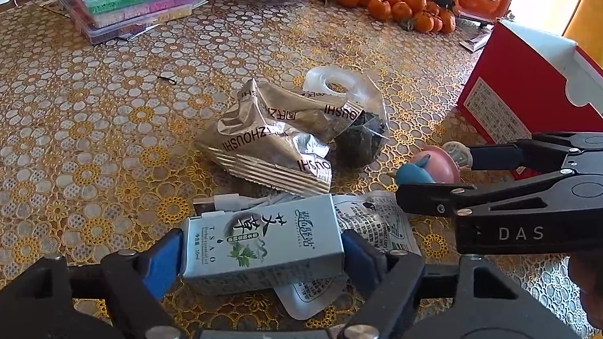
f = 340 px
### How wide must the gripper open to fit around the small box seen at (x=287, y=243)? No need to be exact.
It's about 4 centimeters across.

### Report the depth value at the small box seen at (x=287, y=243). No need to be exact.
Looks like 13 centimeters.

